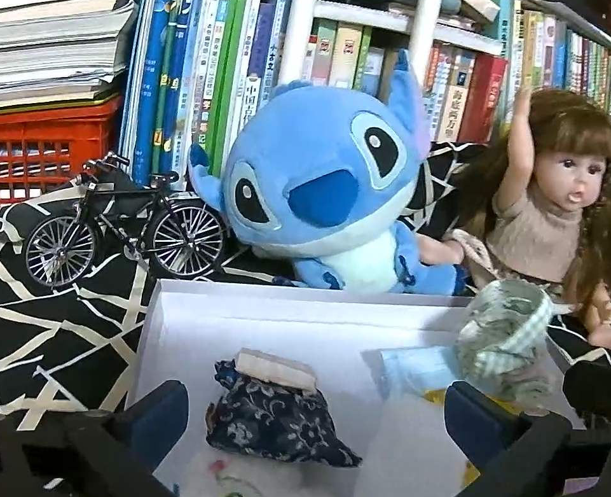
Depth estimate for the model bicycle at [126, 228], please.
Roughly 38.1 centimetres.

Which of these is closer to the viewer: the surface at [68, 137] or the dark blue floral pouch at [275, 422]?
The dark blue floral pouch at [275, 422].

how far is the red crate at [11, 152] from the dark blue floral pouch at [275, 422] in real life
Roughly 31.9 centimetres.

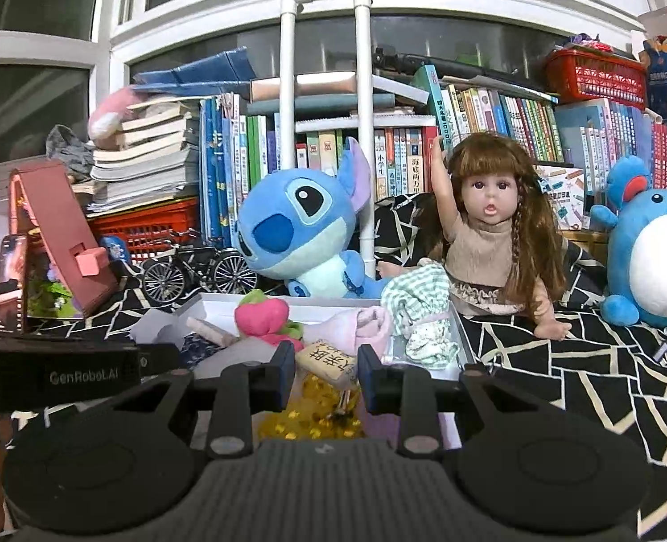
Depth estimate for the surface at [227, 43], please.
Roughly 59.9 centimetres.

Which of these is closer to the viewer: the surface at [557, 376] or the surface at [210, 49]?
The surface at [557, 376].

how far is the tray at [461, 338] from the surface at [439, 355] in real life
Roughly 3.4 centimetres.

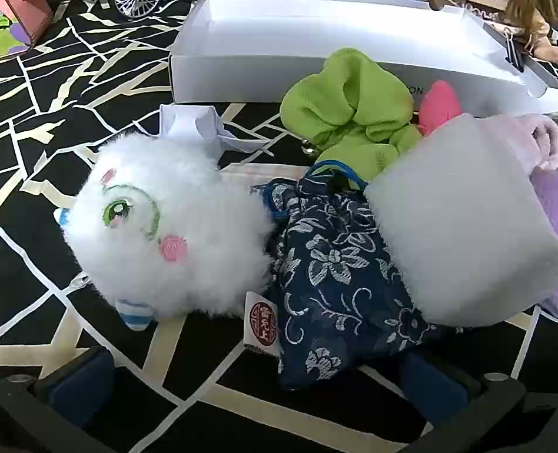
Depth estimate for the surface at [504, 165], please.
Roughly 11.7 centimetres.

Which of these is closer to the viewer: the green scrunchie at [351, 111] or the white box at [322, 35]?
The green scrunchie.

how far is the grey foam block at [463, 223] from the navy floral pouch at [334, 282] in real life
Roughly 4.8 centimetres.

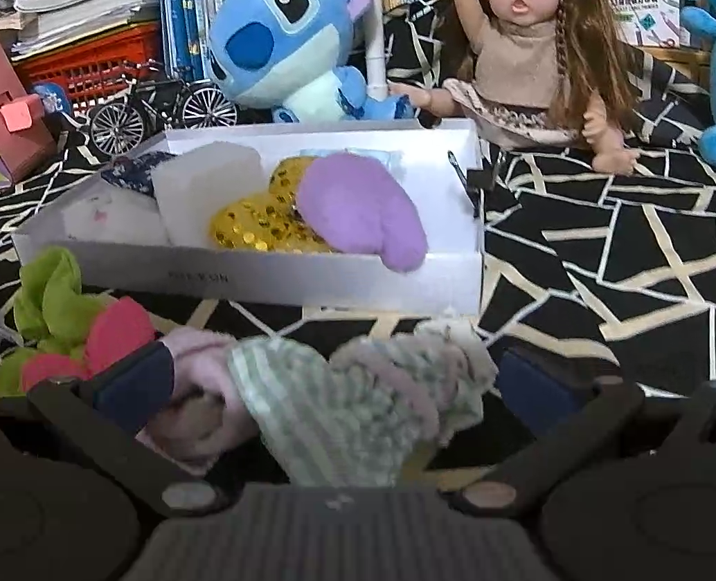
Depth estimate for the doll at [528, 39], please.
Roughly 40.0 centimetres.

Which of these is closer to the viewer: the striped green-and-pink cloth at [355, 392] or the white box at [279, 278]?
The striped green-and-pink cloth.

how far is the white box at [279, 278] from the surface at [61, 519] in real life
Roughly 21.2 centimetres.

